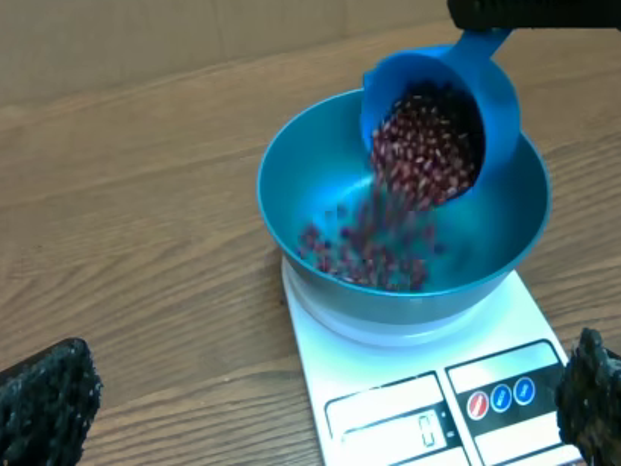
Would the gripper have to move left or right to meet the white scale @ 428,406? right
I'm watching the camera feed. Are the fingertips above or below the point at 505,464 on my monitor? above
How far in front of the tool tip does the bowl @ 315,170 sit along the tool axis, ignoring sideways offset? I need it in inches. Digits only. 9.9
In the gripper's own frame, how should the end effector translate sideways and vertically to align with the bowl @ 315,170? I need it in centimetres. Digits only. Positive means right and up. (-1.6, -6.7)
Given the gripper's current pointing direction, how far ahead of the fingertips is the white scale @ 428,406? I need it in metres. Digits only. 0.126
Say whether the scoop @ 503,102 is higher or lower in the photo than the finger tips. higher
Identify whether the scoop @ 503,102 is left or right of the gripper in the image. right
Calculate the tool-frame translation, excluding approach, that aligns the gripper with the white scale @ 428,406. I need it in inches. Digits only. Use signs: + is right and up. (2.0, -6.2)
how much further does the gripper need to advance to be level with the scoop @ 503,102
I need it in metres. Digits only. 0.175
